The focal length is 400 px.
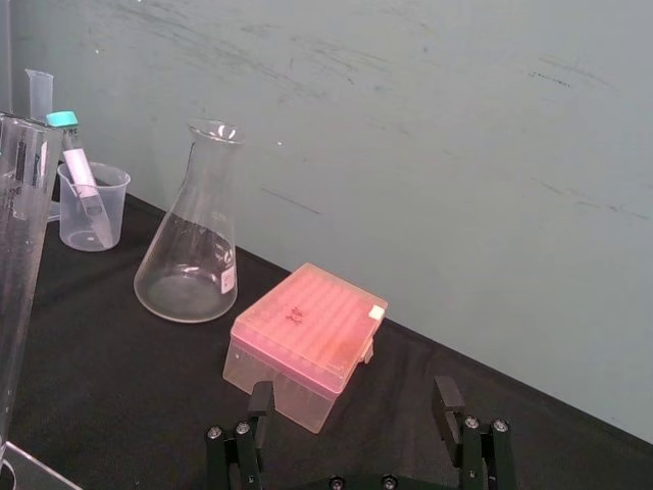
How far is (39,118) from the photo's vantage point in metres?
0.353

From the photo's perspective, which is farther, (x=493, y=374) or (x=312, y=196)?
(x=312, y=196)

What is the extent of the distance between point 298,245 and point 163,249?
43.4 centimetres

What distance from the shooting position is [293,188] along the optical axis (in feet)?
2.312

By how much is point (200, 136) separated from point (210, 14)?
50.4 cm

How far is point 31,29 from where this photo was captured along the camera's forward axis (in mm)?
795

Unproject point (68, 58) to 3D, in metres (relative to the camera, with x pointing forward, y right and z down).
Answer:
(0.786, -0.517, -0.381)

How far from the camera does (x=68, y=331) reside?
28.7 centimetres

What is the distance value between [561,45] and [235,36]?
0.482m

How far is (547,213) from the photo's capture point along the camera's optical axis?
577 millimetres

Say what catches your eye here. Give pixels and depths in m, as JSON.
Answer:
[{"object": "pink box", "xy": [307, 331], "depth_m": 0.282}]

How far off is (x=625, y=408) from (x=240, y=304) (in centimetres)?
63.9

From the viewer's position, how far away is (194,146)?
282 mm

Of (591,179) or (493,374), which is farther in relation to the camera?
(591,179)

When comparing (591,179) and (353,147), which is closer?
(591,179)

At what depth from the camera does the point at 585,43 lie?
0.499 meters

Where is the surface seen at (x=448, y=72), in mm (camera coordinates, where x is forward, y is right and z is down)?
(563, 166, -251)

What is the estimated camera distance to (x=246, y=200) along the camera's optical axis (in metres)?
0.746
